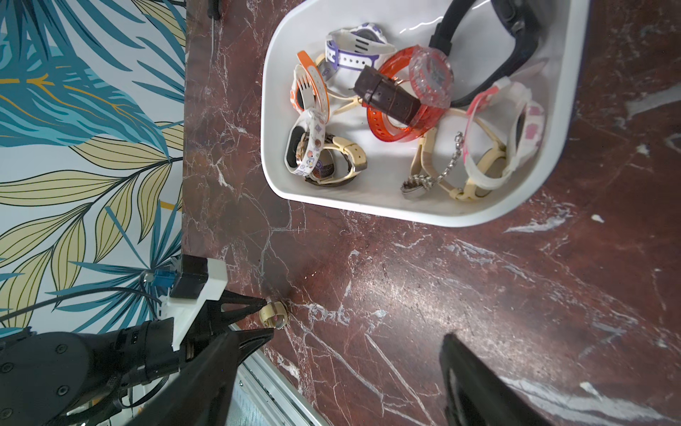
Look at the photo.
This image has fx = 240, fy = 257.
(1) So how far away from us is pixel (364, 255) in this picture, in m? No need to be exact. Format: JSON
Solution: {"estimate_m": 0.26}
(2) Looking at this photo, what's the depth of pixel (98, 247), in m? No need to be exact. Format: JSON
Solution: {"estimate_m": 0.59}
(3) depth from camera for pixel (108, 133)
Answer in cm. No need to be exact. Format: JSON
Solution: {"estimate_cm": 56}
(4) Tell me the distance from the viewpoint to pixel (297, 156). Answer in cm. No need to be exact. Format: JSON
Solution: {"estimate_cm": 26}
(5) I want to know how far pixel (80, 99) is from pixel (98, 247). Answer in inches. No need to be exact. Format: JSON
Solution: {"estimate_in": 13}
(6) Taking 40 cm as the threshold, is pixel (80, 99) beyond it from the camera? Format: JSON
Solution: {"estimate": true}
